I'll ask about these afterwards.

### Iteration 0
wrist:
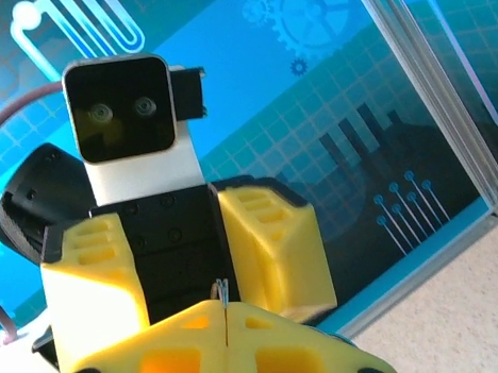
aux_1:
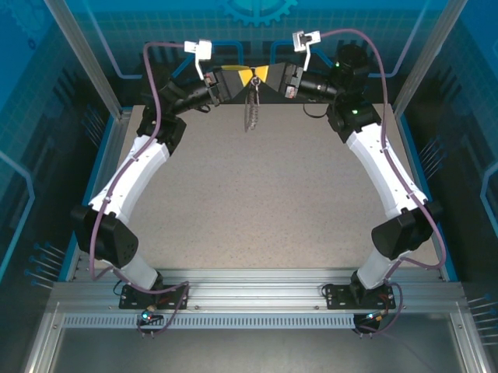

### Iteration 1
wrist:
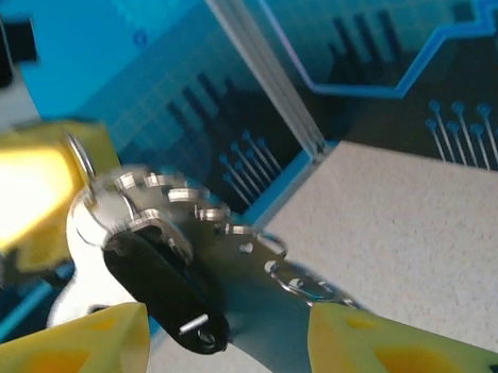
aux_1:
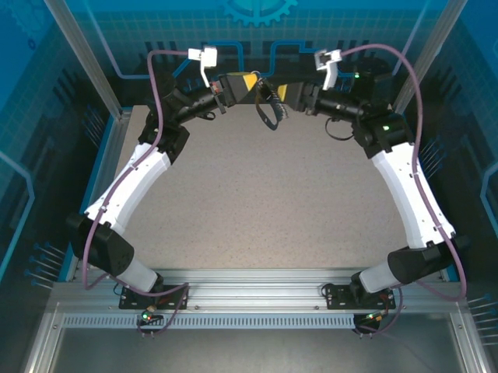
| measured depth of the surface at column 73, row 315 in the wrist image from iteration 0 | 11.0 centimeters. |
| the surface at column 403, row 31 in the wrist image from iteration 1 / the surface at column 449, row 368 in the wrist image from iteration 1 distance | 59.8 centimeters. |
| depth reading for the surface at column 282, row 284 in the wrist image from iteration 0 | 11.4 centimeters. |
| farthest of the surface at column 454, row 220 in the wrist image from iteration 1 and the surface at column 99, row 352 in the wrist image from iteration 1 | The surface at column 454, row 220 in the wrist image from iteration 1. |
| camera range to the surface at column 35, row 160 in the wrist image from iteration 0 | 23.5 centimeters. |
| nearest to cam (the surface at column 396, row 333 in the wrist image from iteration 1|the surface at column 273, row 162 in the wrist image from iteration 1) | The surface at column 396, row 333 in the wrist image from iteration 1. |
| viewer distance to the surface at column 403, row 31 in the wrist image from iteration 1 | 58.1 centimeters. |
